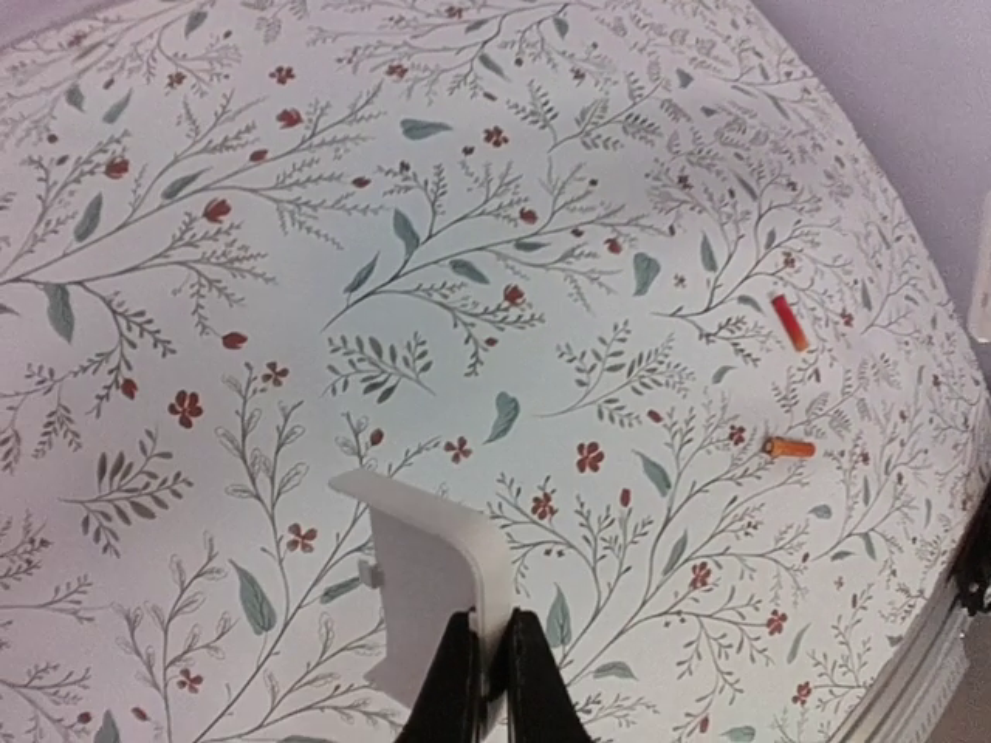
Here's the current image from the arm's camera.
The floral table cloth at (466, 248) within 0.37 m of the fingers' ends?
Yep.
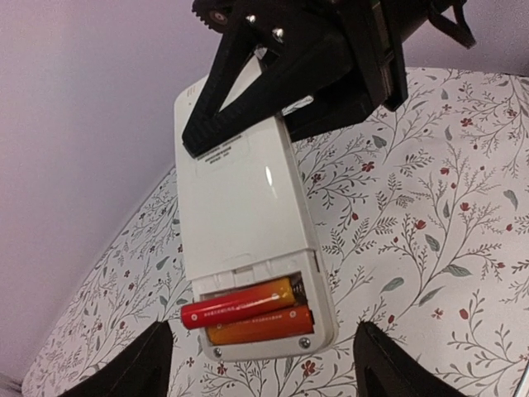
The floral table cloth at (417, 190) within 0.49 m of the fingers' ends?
Yep.
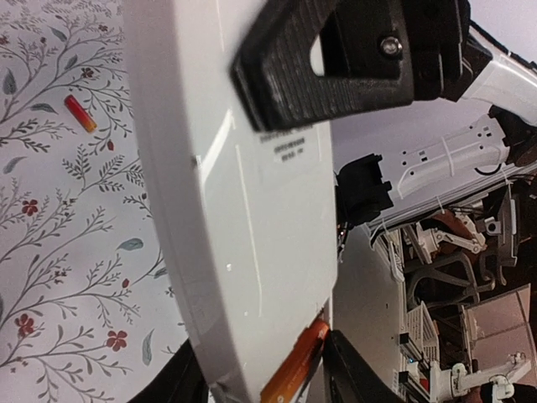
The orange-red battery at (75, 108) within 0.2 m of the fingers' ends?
Nope.
